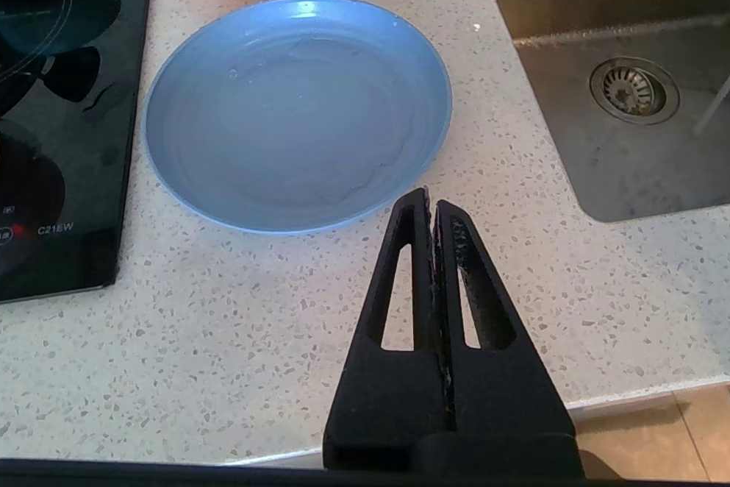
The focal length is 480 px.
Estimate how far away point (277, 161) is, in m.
0.34
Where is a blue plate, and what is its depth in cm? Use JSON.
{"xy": [294, 111], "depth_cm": 36.0}
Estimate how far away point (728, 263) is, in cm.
29.3
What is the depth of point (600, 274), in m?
0.29
